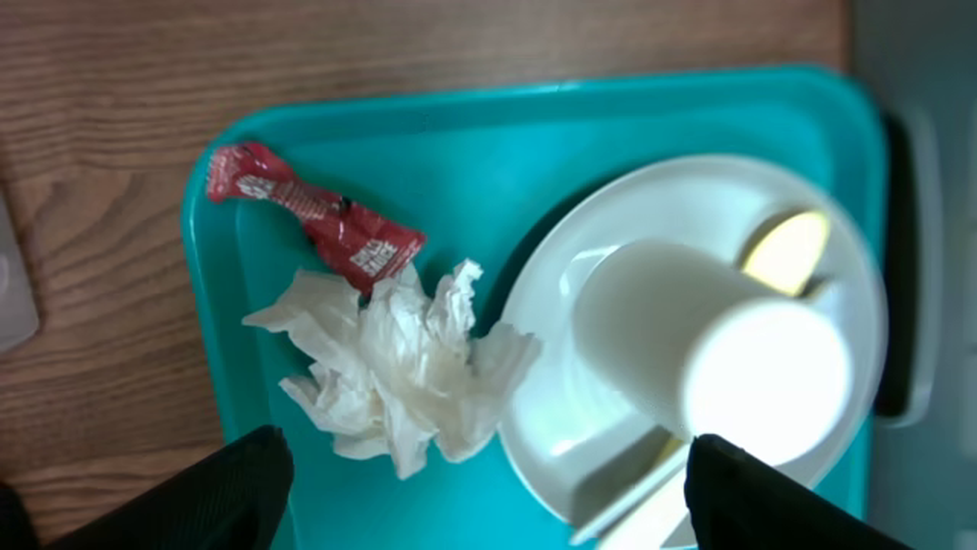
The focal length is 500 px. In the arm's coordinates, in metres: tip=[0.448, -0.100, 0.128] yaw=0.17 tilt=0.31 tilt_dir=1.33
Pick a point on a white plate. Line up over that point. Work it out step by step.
White plate: at (582, 442)
Where the gripper would land: (455, 321)
Offset right in the picture: about 0.062 m
Offset up in the picture: about -0.069 m
Picture right, in the arm's axes = (cos(yaw), sin(yaw)) = (cos(0.17), sin(0.17)) = (0.986, 0.169)
Picture up, in the arm's axes = (-sin(yaw), cos(yaw)) = (-0.169, 0.986)
Move = offset right * picture right + offset up * picture up = 0.062 * (0.986, 0.169) + (-0.069) * (-0.169, 0.986) = (0.073, -0.058) m
New position = tip + move = (0.448, -0.100) + (0.073, -0.058) = (0.521, -0.158) m
Distance to move = sqrt(0.073^2 + (-0.058)^2) = 0.093 m
Lined up to begin with (within 0.02 m)? 0.093 >= 0.02, so no
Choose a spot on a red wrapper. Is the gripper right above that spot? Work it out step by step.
Red wrapper: at (368, 245)
Where the gripper would land: (455, 321)
Offset right in the picture: about -0.034 m
Offset up in the picture: about 0.027 m
Picture right, in the arm's axes = (cos(yaw), sin(yaw)) = (cos(0.17), sin(0.17)) = (0.986, 0.169)
Picture up, in the arm's axes = (-sin(yaw), cos(yaw)) = (-0.169, 0.986)
Move = offset right * picture right + offset up * picture up = -0.034 * (0.986, 0.169) + 0.027 * (-0.169, 0.986) = (-0.038, 0.021) m
New position = tip + move = (0.448, -0.100) + (-0.038, 0.021) = (0.410, -0.079) m
Distance to move = sqrt((-0.038)^2 + 0.021^2) = 0.043 m
Lined up (within 0.02 m)? 0.043 >= 0.02, so no
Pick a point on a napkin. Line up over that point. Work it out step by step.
Napkin: at (412, 384)
Where the gripper would land: (455, 321)
Offset right in the picture: about -0.016 m
Offset up in the picture: about -0.022 m
Picture right, in the arm's axes = (cos(yaw), sin(yaw)) = (cos(0.17), sin(0.17)) = (0.986, 0.169)
Picture up, in the arm's axes = (-sin(yaw), cos(yaw)) = (-0.169, 0.986)
Move = offset right * picture right + offset up * picture up = -0.016 * (0.986, 0.169) + (-0.022) * (-0.169, 0.986) = (-0.012, -0.024) m
New position = tip + move = (0.448, -0.100) + (-0.012, -0.024) = (0.436, -0.124) m
Distance to move = sqrt((-0.012)^2 + (-0.024)^2) = 0.027 m
Lined up to begin with (within 0.02 m)? 0.027 >= 0.02, so no
